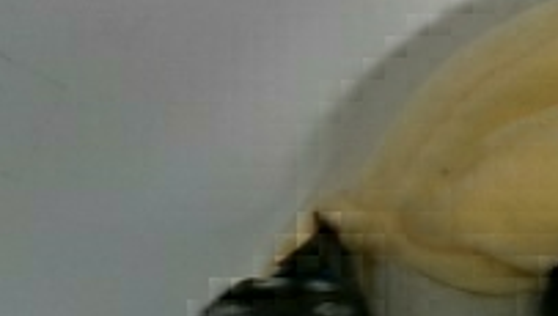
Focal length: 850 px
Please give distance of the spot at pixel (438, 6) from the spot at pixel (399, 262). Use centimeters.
5.2
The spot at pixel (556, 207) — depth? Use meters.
0.159
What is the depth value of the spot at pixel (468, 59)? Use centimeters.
17.2
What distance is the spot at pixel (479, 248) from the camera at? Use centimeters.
16.1
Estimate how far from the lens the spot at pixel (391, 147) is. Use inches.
6.8
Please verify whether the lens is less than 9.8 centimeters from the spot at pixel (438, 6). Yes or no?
No
